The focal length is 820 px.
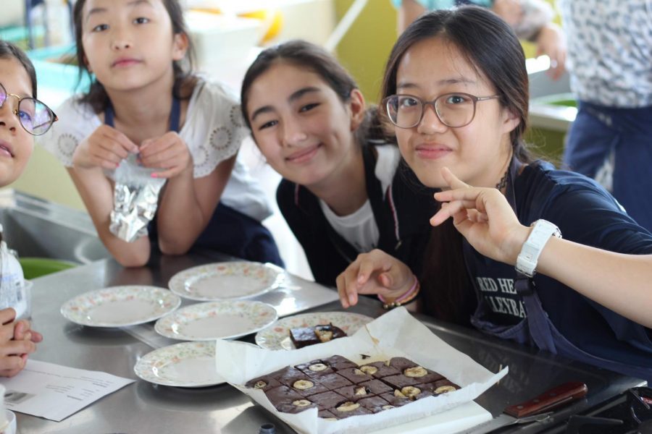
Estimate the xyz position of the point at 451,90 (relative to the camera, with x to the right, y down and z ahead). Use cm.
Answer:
(21, -21, 139)

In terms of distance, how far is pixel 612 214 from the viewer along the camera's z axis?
49.2 inches

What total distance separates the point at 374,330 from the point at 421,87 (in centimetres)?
43

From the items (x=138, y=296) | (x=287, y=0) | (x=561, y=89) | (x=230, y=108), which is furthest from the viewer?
(x=287, y=0)

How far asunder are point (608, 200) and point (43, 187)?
2.27 meters

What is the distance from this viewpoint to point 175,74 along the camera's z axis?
6.81 ft

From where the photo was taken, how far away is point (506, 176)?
146 cm

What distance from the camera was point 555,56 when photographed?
271 cm

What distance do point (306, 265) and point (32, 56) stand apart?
1495 mm

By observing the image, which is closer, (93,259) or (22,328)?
(22,328)

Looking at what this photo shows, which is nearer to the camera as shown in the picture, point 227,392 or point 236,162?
point 227,392

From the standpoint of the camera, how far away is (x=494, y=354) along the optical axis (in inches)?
52.0

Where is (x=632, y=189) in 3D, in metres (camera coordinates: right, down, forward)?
(0.89, -0.08, 2.39)

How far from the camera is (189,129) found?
6.59ft

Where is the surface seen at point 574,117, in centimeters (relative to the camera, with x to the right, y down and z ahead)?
(81, -33, 269)

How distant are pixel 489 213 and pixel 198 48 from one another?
127 inches

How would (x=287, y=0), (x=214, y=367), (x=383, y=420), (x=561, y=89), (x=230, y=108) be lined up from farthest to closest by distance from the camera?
(x=287, y=0) > (x=561, y=89) > (x=230, y=108) > (x=214, y=367) > (x=383, y=420)

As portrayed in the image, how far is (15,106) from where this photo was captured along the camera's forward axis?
1.36 m

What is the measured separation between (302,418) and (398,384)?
19 cm

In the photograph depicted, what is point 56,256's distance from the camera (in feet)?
7.65

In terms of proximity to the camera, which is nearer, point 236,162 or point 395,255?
point 395,255

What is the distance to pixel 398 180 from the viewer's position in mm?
1811

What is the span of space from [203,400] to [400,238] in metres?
0.69
